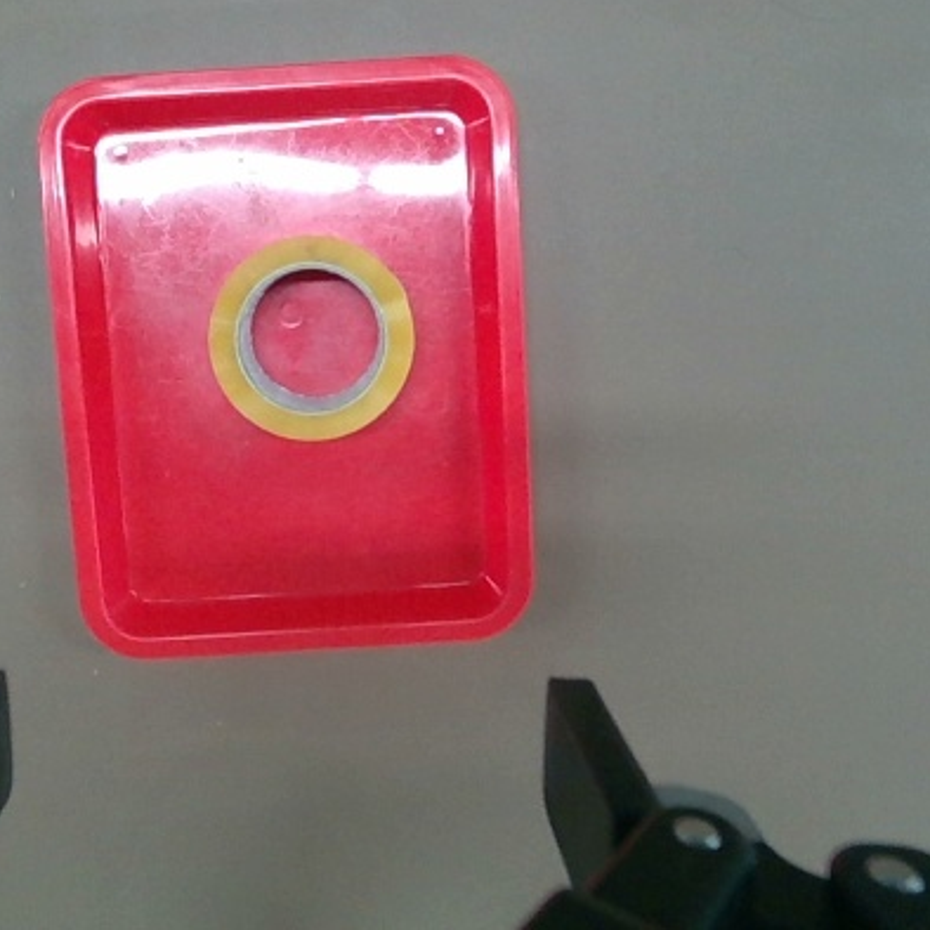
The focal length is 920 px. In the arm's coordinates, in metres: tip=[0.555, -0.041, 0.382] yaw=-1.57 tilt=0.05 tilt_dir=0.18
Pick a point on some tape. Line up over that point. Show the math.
Tape: pixel (296, 416)
Where the gripper would land: (325, 433)
Error right in the picture ≈ -0.016 m
Error up in the picture ≈ 0.009 m
Picture right, in the arm's axes = (cos(yaw), sin(yaw)) = (cos(-1.57), sin(-1.57)) = (0.001, -1.000)
Picture up, in the arm's axes = (-sin(yaw), cos(yaw)) = (1.000, 0.001)
Move = error right * picture right + error up * picture up = -0.016 * (0.001, -1.000) + 0.009 * (1.000, 0.001) = (0.009, 0.016) m
New position = tip + move = (0.555, -0.041) + (0.009, 0.016) = (0.564, -0.025) m
Length of the move = sqrt(0.009^2 + 0.016^2) = 0.018 m
Already lined up (within 0.02 m)? 0.018 < 0.02, so yes
